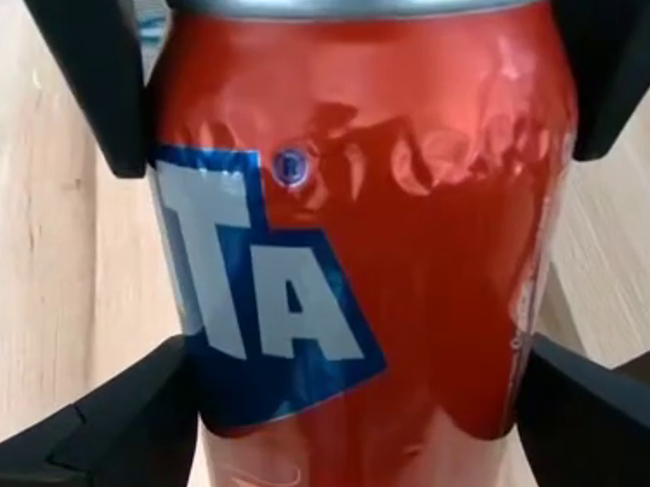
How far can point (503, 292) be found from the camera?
3.01 inches

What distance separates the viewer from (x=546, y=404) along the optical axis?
0.09 metres

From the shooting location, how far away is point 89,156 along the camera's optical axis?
0.969 feet

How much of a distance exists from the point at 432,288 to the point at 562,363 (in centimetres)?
3.3

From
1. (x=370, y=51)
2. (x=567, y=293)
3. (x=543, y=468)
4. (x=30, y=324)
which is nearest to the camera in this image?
(x=370, y=51)

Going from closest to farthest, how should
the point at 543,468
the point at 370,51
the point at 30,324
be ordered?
1. the point at 370,51
2. the point at 543,468
3. the point at 30,324

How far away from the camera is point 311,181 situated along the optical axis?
0.06 m

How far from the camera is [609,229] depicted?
0.716ft

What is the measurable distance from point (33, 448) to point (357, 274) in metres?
0.04

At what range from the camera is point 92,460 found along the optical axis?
60mm

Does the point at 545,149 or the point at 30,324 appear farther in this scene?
the point at 30,324

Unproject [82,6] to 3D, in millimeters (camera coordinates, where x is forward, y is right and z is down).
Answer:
(62, -27, -26)

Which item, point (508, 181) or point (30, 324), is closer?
point (508, 181)

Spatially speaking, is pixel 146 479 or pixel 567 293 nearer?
pixel 146 479

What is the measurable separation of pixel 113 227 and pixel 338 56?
0.786ft

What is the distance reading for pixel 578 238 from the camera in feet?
0.71

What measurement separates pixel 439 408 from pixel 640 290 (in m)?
0.16

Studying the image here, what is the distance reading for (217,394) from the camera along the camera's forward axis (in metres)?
0.09

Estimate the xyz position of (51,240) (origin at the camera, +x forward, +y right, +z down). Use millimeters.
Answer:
(273, -135, -2)

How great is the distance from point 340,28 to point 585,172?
0.20 meters

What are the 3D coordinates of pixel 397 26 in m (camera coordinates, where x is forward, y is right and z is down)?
(0.061, 0.008, -0.023)

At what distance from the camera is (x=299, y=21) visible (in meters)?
0.06

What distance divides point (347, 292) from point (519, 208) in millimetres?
24
